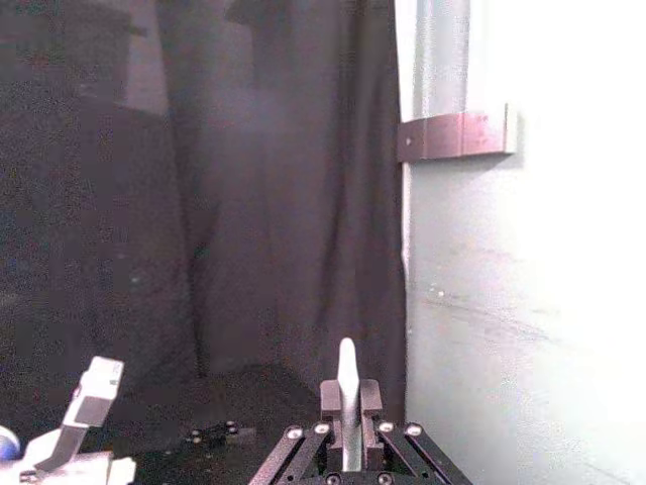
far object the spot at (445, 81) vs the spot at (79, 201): spot at (445, 81)
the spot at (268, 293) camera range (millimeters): 906
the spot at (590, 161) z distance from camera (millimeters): 622
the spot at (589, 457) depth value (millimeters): 658
